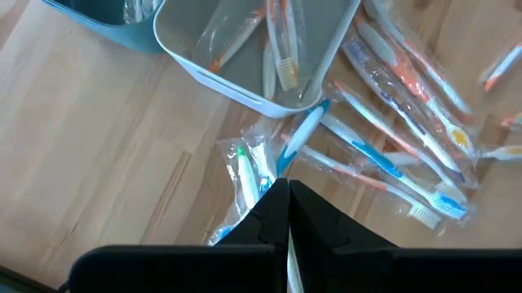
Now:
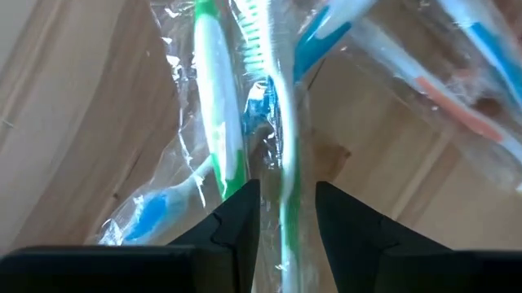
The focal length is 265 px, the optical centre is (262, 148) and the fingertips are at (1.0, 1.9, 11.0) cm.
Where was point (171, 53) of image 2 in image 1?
[230, 170]
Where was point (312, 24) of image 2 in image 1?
[282, 153]
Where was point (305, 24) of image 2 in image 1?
[282, 152]
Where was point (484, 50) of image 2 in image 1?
[361, 151]
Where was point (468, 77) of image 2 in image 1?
[358, 162]
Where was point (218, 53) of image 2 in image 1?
[248, 168]
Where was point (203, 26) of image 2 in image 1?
[241, 159]
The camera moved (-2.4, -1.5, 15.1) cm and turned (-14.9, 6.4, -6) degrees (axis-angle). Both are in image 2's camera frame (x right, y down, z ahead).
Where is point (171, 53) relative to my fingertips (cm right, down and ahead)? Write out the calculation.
In image 1: (230, 170)
Lens distortion: small
Without the rotation = (230, 170) rotated by (14.9, -6.4, 6) degrees = (200, 95)
Disparity in y = 95 − 53 = 42 px
Pixels from centre = 95 − 148 = -53 px
Depth = (focal length × move down − pixels from centre × move ahead) ÷ disparity = (265 × (-1.5) − (-53) × 15.1) ÷ 42 = (-397.5 − (-800.3)) ÷ 42 = 402.8 ÷ 42 = 9.6 cm
Right of the camera = (x − centre x) × depth ÷ focal length = (171 − 262) × 9.6 ÷ 265 = -3.3 cm
Down from the camera = (y − centre y) × depth ÷ focal length = (53 − 148) × 9.6 ÷ 265 = -3.4 cm
From the fingertips = (right, down, depth) − fingertips = (-3.3, -3.4, 9.6) − (1.0, 1.9, 11.0) = (-4.3, -5.3, -1.4) cm
If I closed now, would that point be between the fingertips? no
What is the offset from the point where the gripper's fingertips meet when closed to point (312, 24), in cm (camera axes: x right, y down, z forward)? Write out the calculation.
In image 1: (282, 153)
Lens distortion: small
Without the rotation = (282, 153) rotated by (14.9, -6.4, 6) degrees = (255, 84)
Disparity in y = 84 − 24 = 60 px
Pixels from centre = 84 − 148 = -64 px
Depth = (focal length × move down − pixels from centre × move ahead) ÷ disparity = (265 × (-1.5) − (-64) × 15.1) ÷ 60 = (-397.5 − (-966.4)) ÷ 60 = 568.9 ÷ 60 = 9.5 cm
Right of the camera = (x − centre x) × depth ÷ focal length = (312 − 262) × 9.5 ÷ 265 = 1.8 cm
Down from the camera = (y − centre y) × depth ÷ focal length = (24 − 148) × 9.5 ÷ 265 = -4.4 cm
From the fingertips = (right, down, depth) − fingertips = (1.8, -4.4, 9.5) − (1.0, 1.9, 11.0) = (0.8, -6.3, -1.5) cm
If I closed now, would that point be between the fingertips? no
